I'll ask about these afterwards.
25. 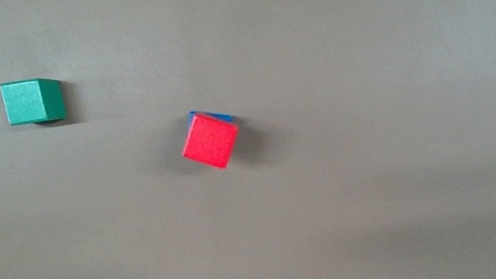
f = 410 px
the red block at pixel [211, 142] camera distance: 17in
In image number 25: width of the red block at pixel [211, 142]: 2in
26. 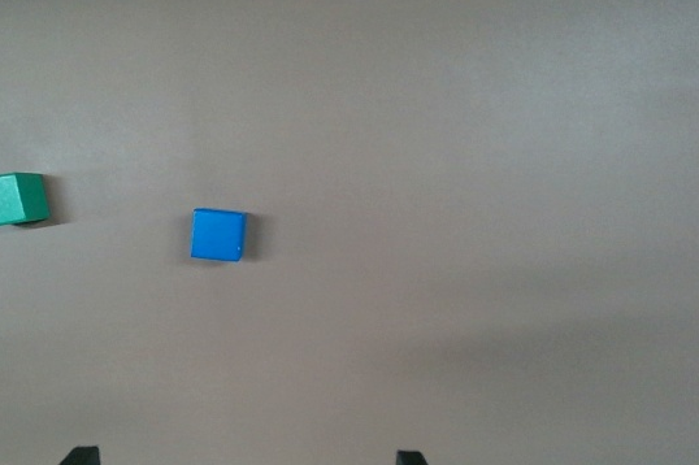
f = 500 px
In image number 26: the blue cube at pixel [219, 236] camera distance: 20in
